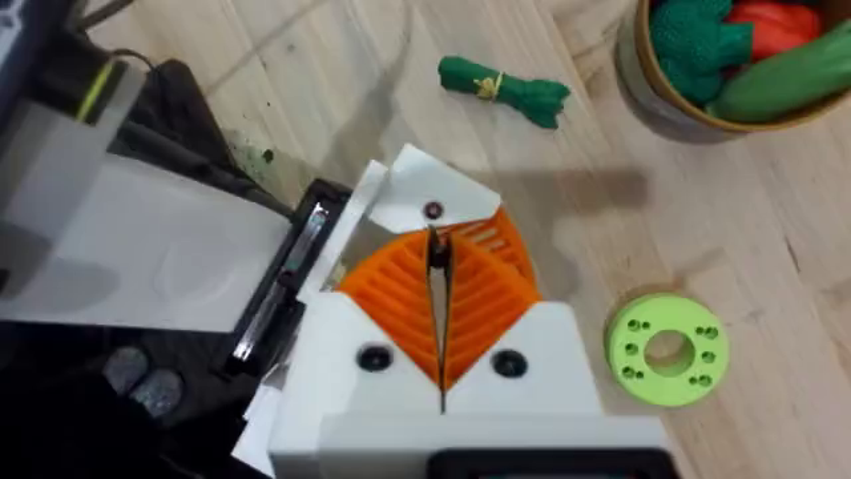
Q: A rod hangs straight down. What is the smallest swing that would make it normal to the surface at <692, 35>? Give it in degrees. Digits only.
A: 7
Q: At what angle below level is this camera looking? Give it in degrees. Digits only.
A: 80
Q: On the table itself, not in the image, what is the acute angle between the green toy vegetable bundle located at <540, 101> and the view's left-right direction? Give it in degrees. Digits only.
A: 19
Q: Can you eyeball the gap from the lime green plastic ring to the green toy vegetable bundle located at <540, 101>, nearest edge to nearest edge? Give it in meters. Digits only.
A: 0.148
